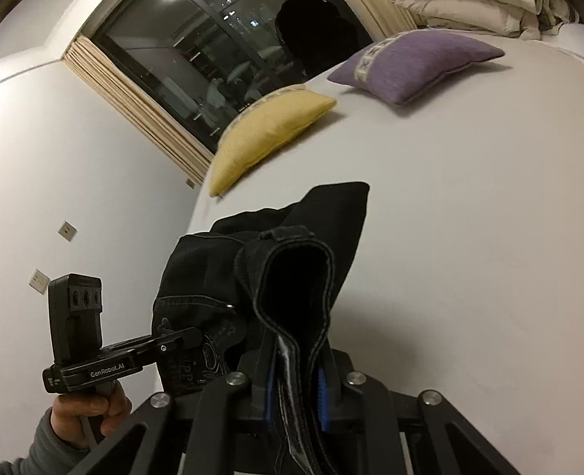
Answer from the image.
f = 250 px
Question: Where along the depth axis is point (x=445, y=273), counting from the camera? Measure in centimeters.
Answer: approx. 22.7 centimeters

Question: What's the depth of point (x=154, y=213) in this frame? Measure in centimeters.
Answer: approx. 156.0 centimeters

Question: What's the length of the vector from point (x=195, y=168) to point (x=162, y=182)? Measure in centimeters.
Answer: approx. 38.7 centimeters

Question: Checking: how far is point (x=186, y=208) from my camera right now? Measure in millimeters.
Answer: approx. 1880 millimeters

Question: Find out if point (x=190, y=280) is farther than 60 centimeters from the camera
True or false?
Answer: false

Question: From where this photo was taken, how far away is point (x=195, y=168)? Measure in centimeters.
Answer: approx. 206.7 centimeters

